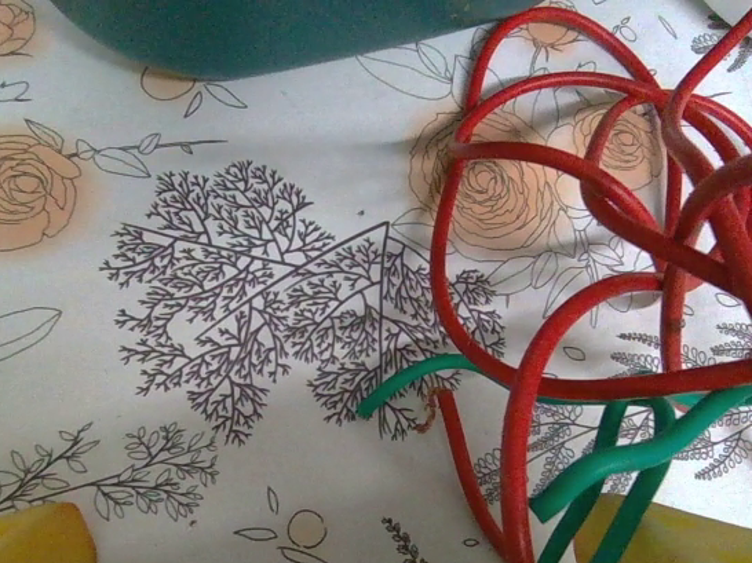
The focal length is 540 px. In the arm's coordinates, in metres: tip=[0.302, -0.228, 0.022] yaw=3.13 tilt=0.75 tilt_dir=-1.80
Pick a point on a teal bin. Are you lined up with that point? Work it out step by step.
Teal bin: pixel (218, 40)
Spot straight below the gripper: (316, 523)
Gap right in the picture ≈ -0.022 m
Gap up in the picture ≈ 0.090 m
Picture right, in the arm's axes = (cos(yaw), sin(yaw)) = (cos(3.13), sin(3.13)) = (-1.000, 0.012)
Picture up, in the arm's axes = (-sin(yaw), cos(yaw)) = (-0.012, -1.000)
Move = gap right * picture right + gap up * picture up = -0.022 * (-1.000, 0.012) + 0.090 * (-0.012, -1.000) = (0.021, -0.090) m
New position = tip + move = (0.302, -0.228) + (0.021, -0.090) = (0.323, -0.318) m
Length of the move = sqrt(0.021^2 + (-0.090)^2) = 0.092 m
Lined up (within 0.02 m)? 0.092 >= 0.02, so no
